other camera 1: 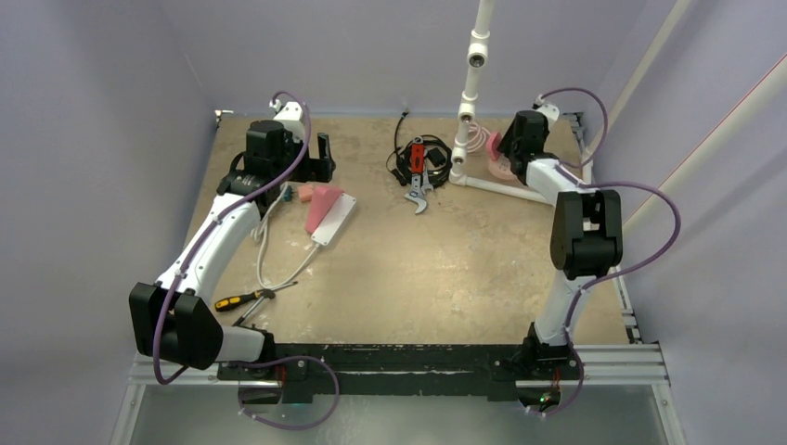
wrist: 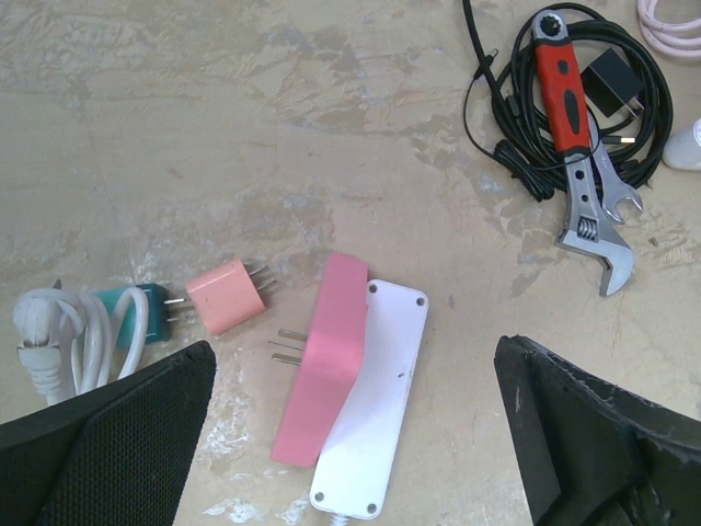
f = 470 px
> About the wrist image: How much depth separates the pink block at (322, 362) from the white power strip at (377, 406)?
8.2 centimetres.
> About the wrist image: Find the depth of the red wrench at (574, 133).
38.9 centimetres.
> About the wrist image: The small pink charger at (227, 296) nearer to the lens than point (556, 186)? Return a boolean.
True
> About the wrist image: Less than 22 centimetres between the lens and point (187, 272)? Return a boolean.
False
